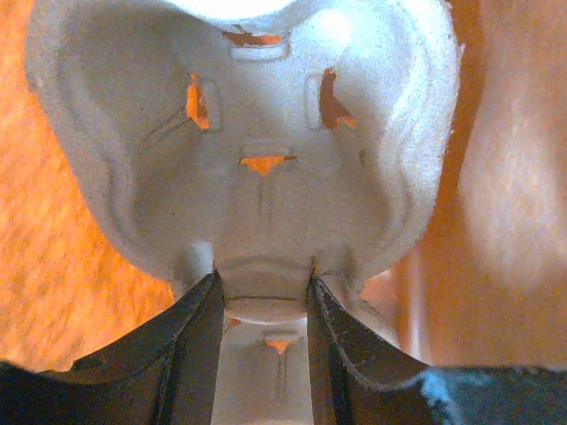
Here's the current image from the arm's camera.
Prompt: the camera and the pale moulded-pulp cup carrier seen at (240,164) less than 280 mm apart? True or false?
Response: true

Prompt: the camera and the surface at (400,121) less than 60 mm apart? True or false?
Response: false

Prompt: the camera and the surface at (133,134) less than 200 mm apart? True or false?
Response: true

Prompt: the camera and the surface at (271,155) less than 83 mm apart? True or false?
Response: false

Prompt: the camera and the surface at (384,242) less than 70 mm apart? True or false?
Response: false

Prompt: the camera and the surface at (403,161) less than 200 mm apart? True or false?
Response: true

